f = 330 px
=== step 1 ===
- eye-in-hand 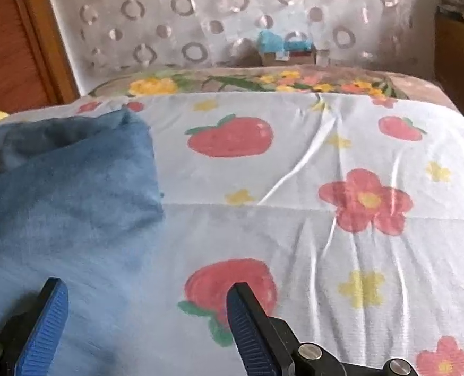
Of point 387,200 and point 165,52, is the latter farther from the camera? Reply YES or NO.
YES.
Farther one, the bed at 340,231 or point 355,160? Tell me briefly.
That's point 355,160.
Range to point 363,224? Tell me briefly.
Maybe 19.5 cm.
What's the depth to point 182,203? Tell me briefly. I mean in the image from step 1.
Roughly 22.5 cm.
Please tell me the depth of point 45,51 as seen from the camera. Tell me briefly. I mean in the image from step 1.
Somewhere near 108.4 cm.
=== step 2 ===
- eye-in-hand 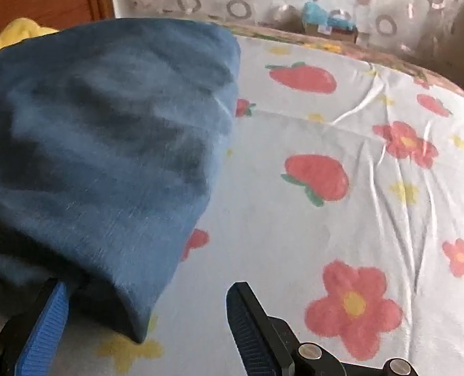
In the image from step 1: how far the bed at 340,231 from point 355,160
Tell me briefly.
roughly 8.2 cm
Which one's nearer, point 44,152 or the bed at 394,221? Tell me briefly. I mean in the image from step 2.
Point 44,152 is nearer.
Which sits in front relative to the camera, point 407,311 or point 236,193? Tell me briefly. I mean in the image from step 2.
Pretty sure it's point 407,311.
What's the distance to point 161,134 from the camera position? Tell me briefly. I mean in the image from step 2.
I'd estimate 18.5 cm.
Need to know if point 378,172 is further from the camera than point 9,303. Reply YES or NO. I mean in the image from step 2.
YES.
